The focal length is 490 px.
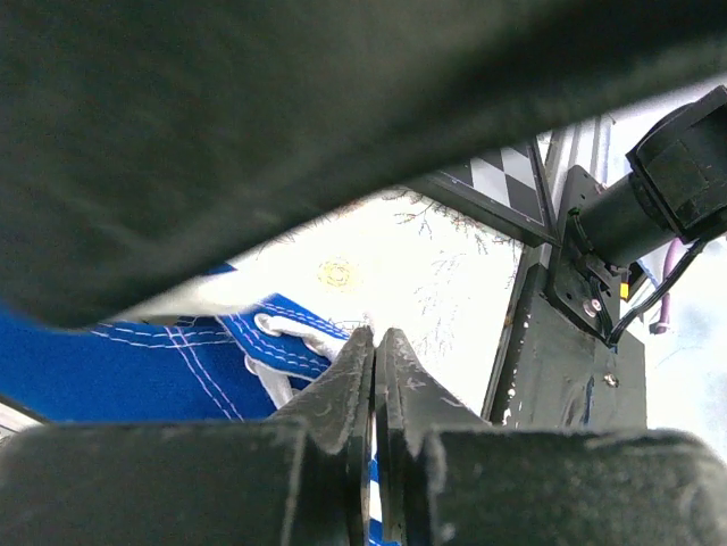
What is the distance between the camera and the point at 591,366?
33.4cm

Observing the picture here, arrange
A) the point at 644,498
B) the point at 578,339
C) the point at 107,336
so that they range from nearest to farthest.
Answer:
the point at 644,498 → the point at 107,336 → the point at 578,339

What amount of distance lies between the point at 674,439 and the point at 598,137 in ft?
2.02

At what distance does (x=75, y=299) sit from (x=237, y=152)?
0.02 meters

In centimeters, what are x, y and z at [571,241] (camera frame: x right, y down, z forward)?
(16.8, -2.5, 38.4)

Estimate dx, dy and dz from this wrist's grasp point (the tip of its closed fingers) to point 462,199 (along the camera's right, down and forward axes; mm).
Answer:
(63, -70, 183)

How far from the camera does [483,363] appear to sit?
28.6 cm

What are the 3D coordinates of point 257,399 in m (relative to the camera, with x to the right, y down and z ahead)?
(-0.032, 0.038, 0.147)

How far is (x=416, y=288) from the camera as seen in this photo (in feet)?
0.94

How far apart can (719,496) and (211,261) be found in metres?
0.04

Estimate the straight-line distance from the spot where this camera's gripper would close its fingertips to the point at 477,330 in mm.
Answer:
163

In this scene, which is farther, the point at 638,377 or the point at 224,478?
the point at 638,377

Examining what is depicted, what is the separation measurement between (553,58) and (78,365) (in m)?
0.14

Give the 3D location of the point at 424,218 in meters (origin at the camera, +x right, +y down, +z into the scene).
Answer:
(0.041, -0.036, 0.323)

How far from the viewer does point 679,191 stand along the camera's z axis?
0.33m

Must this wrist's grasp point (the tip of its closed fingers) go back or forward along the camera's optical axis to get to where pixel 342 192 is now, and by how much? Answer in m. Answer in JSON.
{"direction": "back", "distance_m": 0.109}

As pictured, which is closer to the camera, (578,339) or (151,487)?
(151,487)

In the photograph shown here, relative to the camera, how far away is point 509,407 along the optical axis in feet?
0.91

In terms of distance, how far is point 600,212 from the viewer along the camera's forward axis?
37.8cm

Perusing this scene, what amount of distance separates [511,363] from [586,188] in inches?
9.42

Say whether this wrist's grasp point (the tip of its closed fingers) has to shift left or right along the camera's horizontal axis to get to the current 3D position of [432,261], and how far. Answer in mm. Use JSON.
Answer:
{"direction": "right", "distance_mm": 38}

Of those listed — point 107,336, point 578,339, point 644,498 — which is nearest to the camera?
point 644,498

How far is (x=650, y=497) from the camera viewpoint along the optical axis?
0.096 feet

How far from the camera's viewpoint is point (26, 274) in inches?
1.48

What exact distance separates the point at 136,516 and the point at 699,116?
388 mm

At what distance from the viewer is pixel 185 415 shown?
0.457 ft
